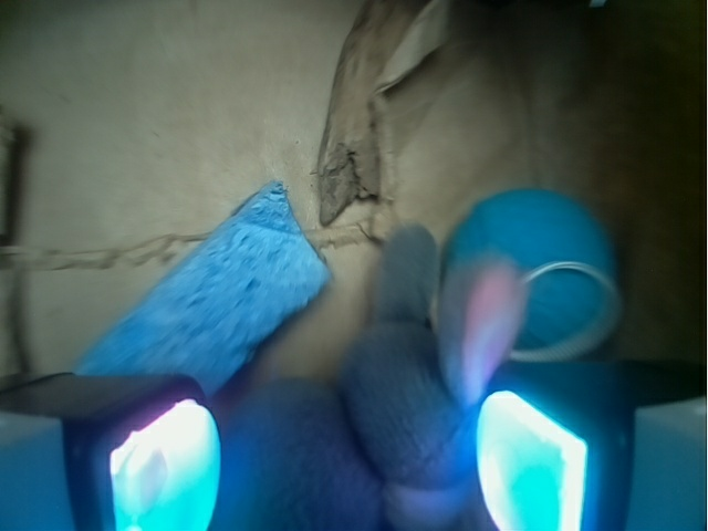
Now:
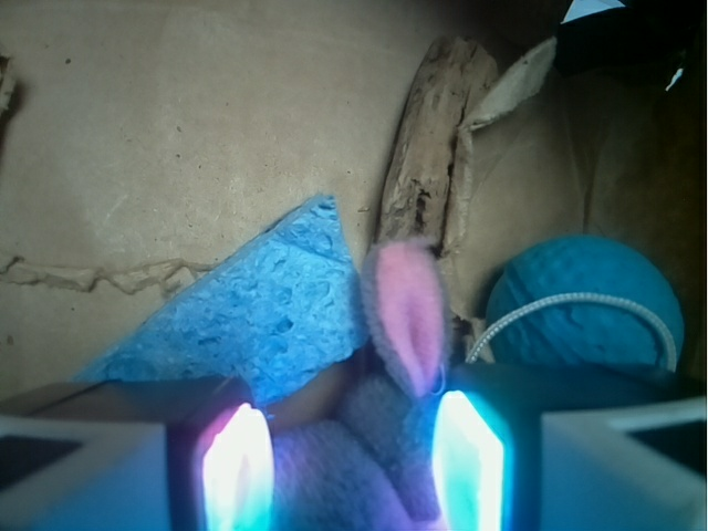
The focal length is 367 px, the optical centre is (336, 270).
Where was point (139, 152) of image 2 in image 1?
[129, 158]
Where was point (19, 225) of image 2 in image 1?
[55, 226]
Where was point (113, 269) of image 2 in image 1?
[123, 248]
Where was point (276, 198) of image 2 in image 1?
[237, 175]
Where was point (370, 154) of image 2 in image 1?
[313, 123]
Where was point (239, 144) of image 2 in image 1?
[203, 137]
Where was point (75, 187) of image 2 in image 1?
[89, 193]
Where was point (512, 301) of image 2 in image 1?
moved
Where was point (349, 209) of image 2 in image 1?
[301, 173]
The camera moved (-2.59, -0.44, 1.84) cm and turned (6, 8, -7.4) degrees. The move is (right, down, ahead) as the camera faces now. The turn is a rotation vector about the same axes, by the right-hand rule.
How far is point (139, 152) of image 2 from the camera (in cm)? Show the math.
Match in image 1: (129, 158)
Lens distortion: small
Corrected for the turn = (129, 158) rotated by (-6, -8, 7.4) degrees = (79, 160)
Disparity in x = 79 − 139 = -60 px
Pixels from centre = 79 − 336 = -257 px
Depth = (focal length × move right − pixels from centre × move ahead) / disparity = (367 × (-2.59) − (-257) × 1.84) / (-60) = (-950.53 − (-472.88)) / (-60) = -477.65 / (-60) = 8.0 cm
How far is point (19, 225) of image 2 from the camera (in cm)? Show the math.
Match in image 1: (55, 226)
Lens distortion: too large to triangulate
Depth by eye ≈ 6.6 cm
